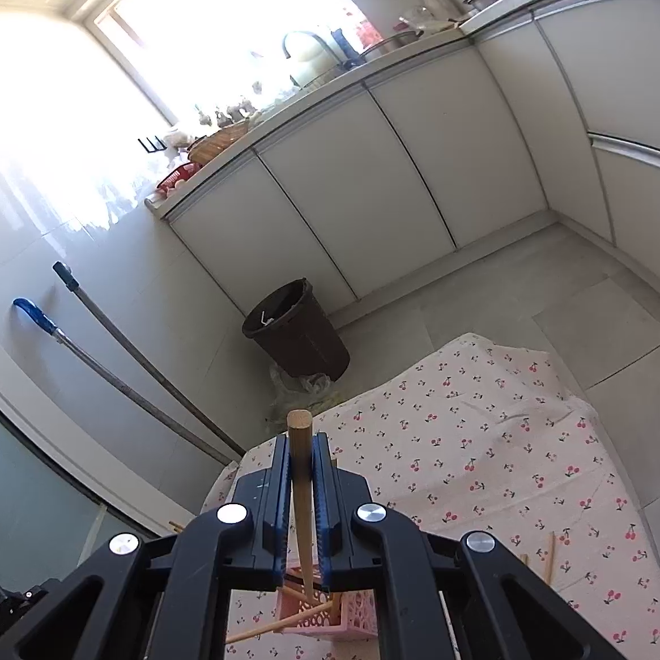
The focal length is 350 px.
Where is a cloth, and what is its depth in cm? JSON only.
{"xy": [476, 439], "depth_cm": 38.5}
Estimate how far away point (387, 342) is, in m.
1.119
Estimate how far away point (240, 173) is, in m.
0.983
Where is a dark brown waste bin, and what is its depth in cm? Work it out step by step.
Location: (290, 327)
Edges: (269, 354), (329, 321)
Size in the image = √((329 - 269)² + (354 - 321)²) = 68 px
Physical size ≈ 21.1 cm
Depth = focal length × physical size / size in the image = 350 × 21.1 / 68 = 108.6 cm
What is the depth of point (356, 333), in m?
1.269
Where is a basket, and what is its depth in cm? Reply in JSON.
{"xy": [205, 148], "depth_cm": 102.3}
